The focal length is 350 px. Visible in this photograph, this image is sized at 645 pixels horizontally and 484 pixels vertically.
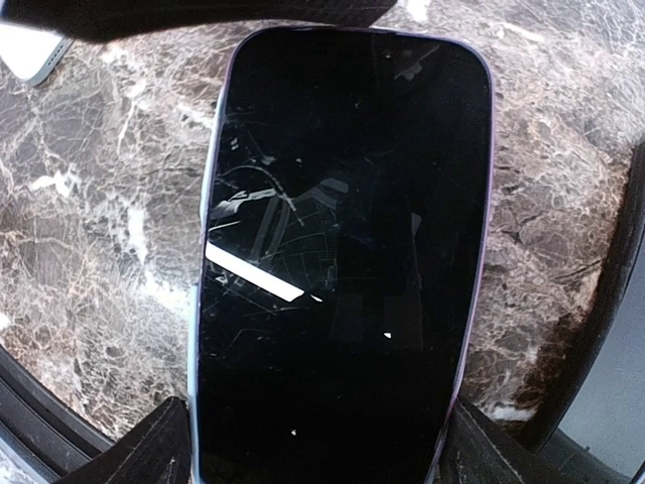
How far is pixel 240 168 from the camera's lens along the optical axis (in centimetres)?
9.0

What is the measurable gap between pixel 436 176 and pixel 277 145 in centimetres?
4.3

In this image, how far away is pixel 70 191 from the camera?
0.107 m

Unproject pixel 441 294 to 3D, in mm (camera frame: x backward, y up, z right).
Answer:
(-86, -14, 34)

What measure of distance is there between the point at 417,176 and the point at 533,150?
0.154 ft

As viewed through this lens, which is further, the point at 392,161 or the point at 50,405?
the point at 50,405

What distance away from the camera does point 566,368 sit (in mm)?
90

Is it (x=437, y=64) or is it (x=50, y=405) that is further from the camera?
(x=50, y=405)

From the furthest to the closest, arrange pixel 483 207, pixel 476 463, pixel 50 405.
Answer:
1. pixel 50 405
2. pixel 483 207
3. pixel 476 463

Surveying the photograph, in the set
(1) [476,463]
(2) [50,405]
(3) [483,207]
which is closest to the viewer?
(1) [476,463]

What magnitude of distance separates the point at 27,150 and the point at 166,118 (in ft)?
0.244

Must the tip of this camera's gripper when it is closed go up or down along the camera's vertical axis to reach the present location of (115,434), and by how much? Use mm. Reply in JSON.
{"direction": "down", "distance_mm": 22}

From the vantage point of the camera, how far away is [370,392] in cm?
8.8

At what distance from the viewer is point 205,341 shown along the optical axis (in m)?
0.091

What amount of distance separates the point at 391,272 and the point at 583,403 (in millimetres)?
86

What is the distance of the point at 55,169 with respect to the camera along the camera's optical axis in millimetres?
108

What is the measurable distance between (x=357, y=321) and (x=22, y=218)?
0.457 ft

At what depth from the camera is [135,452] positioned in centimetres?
6.1

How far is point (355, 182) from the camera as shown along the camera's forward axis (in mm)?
88

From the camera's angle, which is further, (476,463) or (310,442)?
(310,442)

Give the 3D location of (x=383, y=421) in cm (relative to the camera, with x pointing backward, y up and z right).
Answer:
(-8.8, -5.1, 2.0)

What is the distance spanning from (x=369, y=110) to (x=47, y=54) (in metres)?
0.140

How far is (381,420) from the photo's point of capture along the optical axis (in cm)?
8.8

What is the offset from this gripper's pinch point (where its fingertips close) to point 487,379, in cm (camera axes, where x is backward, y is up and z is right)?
(-0.1, 0.9, 5.5)

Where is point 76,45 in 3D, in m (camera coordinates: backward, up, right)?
(-0.109, 0.086, -0.104)

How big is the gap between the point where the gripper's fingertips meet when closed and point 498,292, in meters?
0.067

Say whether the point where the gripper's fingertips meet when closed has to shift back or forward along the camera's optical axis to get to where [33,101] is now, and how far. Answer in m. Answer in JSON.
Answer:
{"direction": "forward", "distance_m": 0.017}
